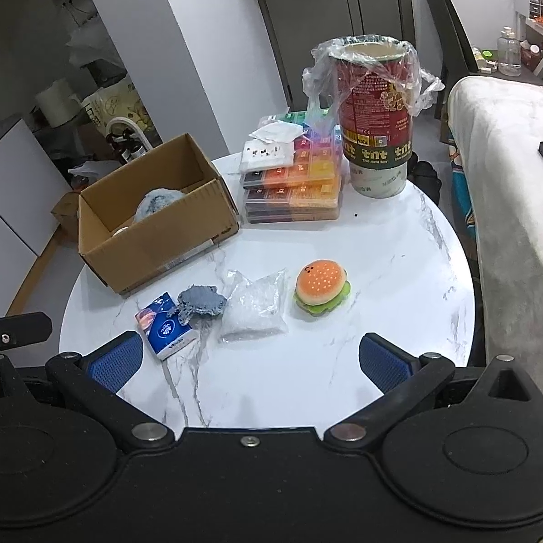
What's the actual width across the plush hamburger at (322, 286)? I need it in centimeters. Probably around 6.2 centimeters.
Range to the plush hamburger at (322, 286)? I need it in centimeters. Its depth is about 34.9 centimeters.
